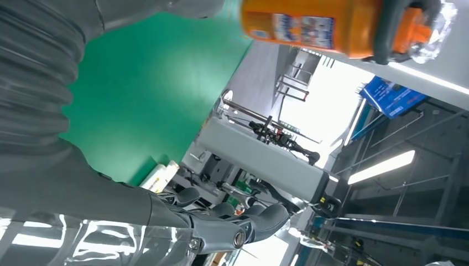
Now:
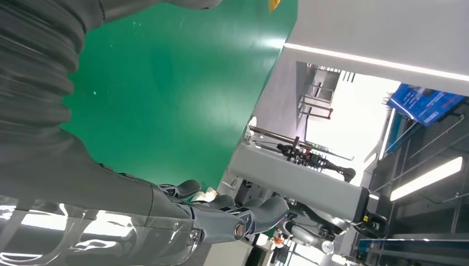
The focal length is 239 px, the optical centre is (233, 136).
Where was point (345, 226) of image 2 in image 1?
[303, 206]
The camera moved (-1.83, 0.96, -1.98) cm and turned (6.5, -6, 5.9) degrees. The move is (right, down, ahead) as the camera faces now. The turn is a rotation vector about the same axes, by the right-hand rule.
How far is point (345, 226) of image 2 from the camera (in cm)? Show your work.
Match in image 1: (303, 206)
Lens distortion: small
Corrected for the turn = (303, 206) rotated by (-6.5, 6, -5.9) degrees = (344, 230)
Parallax in y = 230 - 226 = 4 px, too small to triangulate
Depth by eye ≈ 111.7 cm
